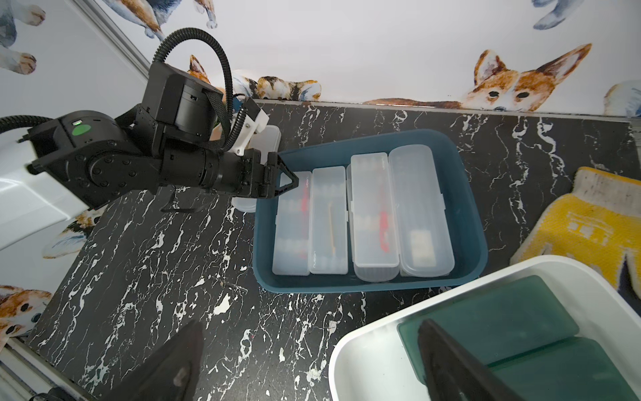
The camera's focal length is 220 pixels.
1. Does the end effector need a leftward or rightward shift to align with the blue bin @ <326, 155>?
right
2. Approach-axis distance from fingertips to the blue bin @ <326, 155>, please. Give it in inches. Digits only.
14.9
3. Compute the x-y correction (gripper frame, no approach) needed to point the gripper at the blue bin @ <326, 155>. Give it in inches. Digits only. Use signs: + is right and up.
1.1, -1.3
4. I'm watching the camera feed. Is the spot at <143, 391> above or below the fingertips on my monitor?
below
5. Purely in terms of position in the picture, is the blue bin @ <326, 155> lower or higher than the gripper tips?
higher
